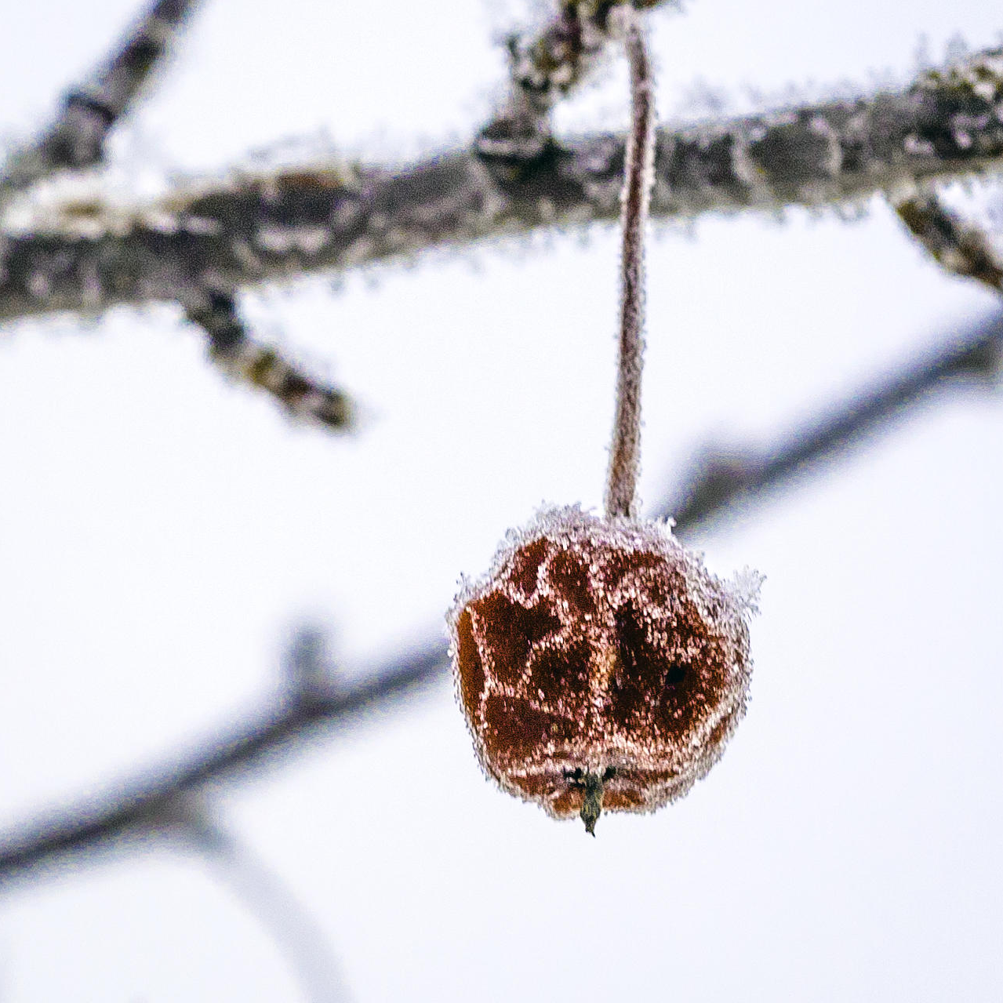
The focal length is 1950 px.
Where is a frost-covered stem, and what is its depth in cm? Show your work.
Pixel: (633, 282)
Edge pixels: (623, 517), (640, 23)
Span in the image = sqrt((640 - 623)^2 + (517 - 23)^2) = 494 px
Physical span ≈ 2.9 cm
Distance from the camera = focal length * physical span / span in the image = 1950 * 2.9 / 494 = 11.4 cm
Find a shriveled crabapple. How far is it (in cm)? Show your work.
Pixel: (607, 614)
Edge pixels: (590, 830), (635, 17)
Span in the image = sqrt((635 - 590)^2 + (830 - 17)^2) = 814 px
Physical span ≈ 4.9 cm
Distance from the camera = focal length * physical span / span in the image = 1950 * 4.9 / 814 = 11.7 cm
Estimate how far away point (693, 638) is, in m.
0.12
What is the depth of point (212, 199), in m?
0.13
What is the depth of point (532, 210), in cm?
12.4
